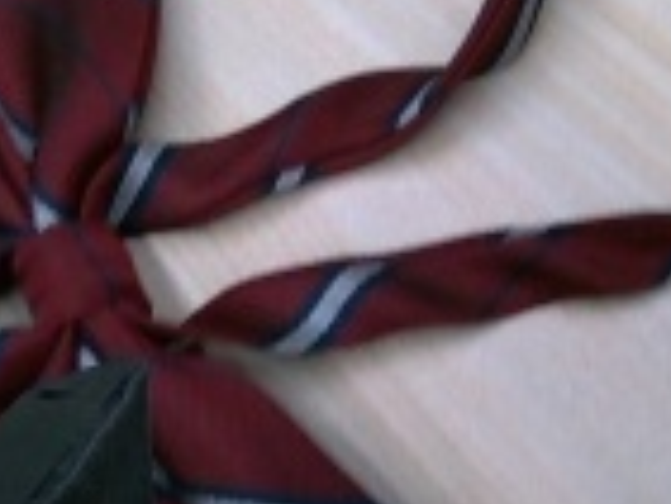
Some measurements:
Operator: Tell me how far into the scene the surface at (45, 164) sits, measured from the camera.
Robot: About 15.9 centimetres.
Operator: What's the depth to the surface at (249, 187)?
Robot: About 16.5 centimetres.
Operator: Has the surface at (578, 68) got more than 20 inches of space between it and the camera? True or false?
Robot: False.
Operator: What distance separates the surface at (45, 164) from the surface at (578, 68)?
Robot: About 8.8 centimetres.
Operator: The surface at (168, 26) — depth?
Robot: About 18.4 centimetres.
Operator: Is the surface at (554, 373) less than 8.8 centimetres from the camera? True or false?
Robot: False.
